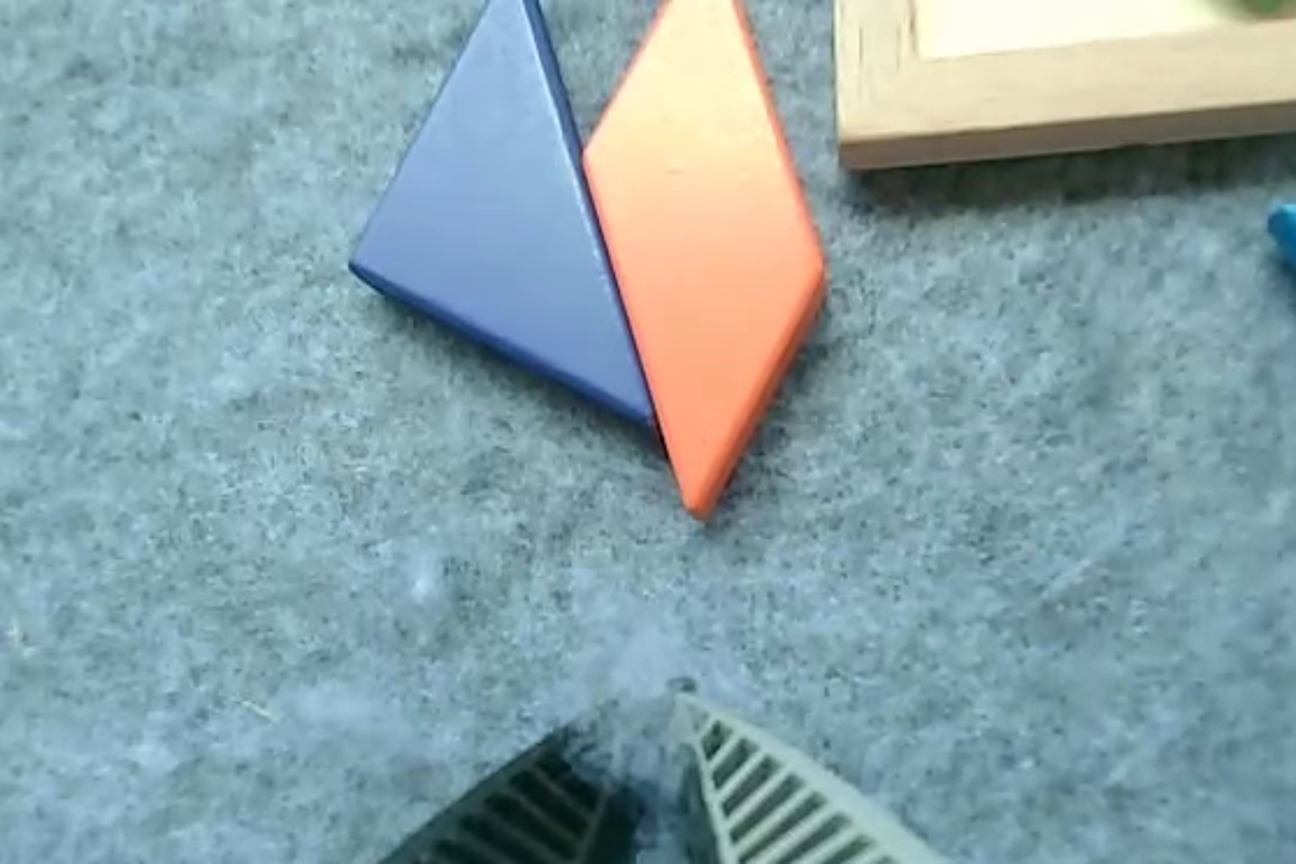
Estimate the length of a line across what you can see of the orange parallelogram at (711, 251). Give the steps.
Actual size ≈ 2.5 cm
Endpoints: (619, 279), (812, 221)
Apparent size = √((812 - 619)² + (279 - 221)²) = 202 px
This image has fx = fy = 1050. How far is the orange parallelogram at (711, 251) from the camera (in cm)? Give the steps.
Distance = focal length × actual size / apparent size = 1050 × 2.5 / 202 = 13.0 cm
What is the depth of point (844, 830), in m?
0.100
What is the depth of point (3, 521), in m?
0.155
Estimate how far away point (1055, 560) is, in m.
0.132
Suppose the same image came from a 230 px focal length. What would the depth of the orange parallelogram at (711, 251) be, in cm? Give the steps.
Distance = focal length × actual size / apparent size = 230 × 2.5 / 202 = 2.8 cm
